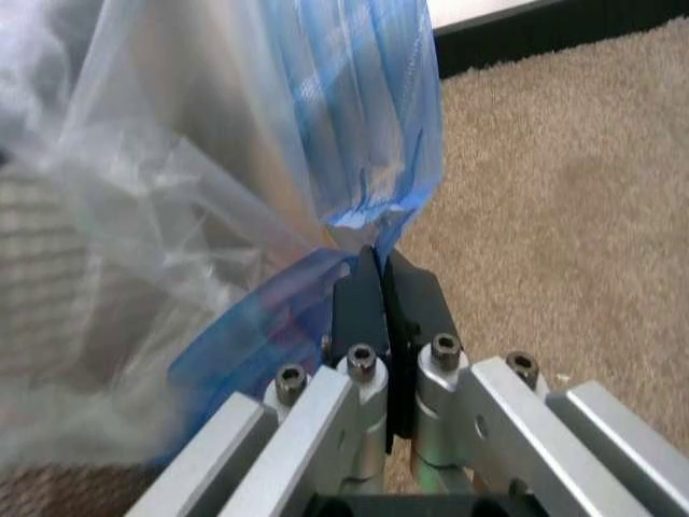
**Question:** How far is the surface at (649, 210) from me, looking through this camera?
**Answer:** 0.304 meters.

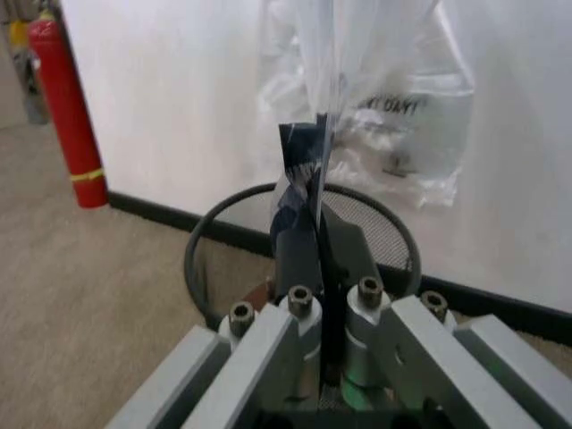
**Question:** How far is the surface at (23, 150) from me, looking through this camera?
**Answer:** 1.407 meters.

